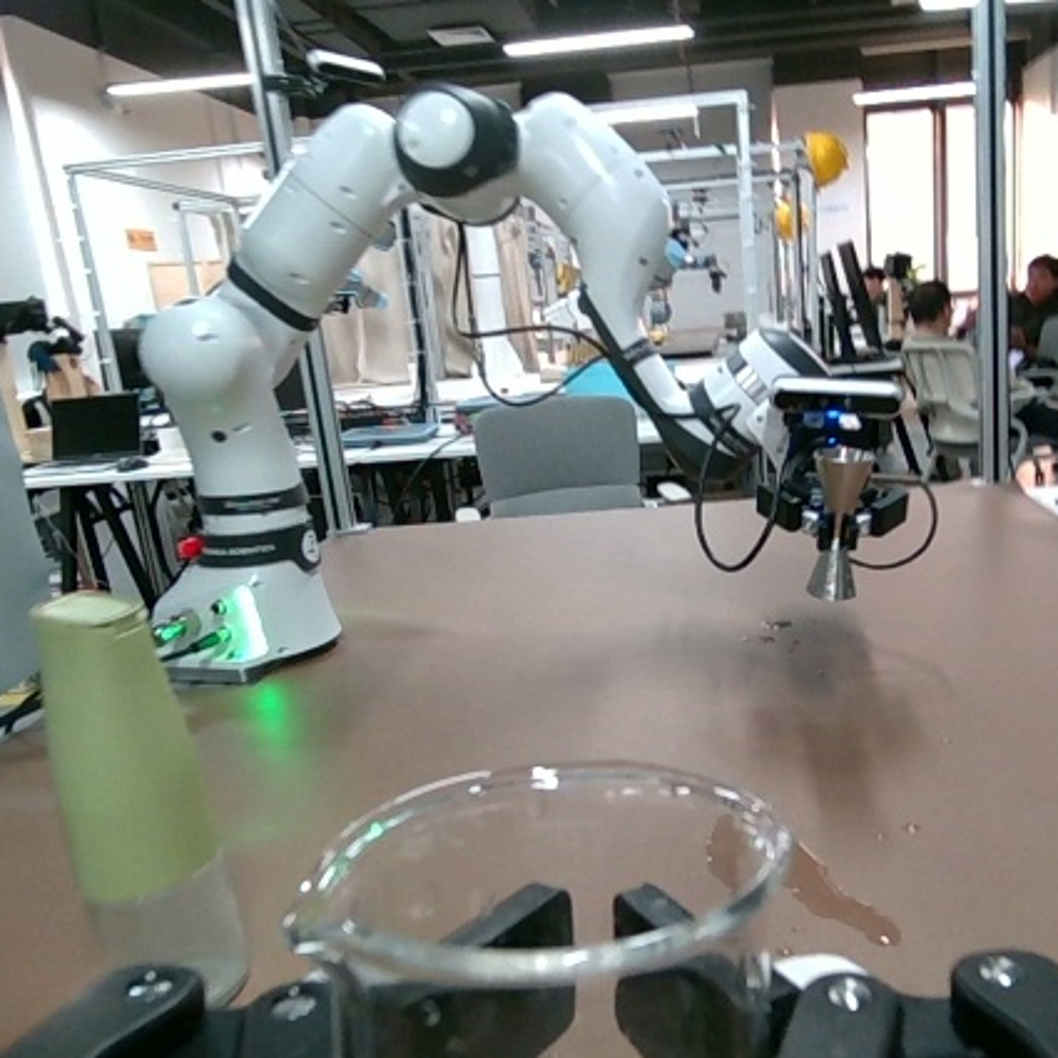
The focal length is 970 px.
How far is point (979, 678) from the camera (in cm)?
88.2
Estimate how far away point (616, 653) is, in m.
1.021
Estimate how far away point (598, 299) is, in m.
0.938
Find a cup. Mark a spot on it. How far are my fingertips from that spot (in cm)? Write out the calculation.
Where the fingertips would meet: pixel (599, 902), depth ≈ 16.4 cm
Cup: pixel (526, 957), depth ≈ 9.3 cm
Forward = object depth - fingertip depth = 9.3 - 16.4 = -7.1 cm
Right of the fingertips ≈ -0.2 cm
Down from the fingertips ≈ -2.1 cm
Straight-line distance = √(forward² + right² + down²) = √((-7.1)² + (-0.2)² + (-2.1)²) = 7.4 cm
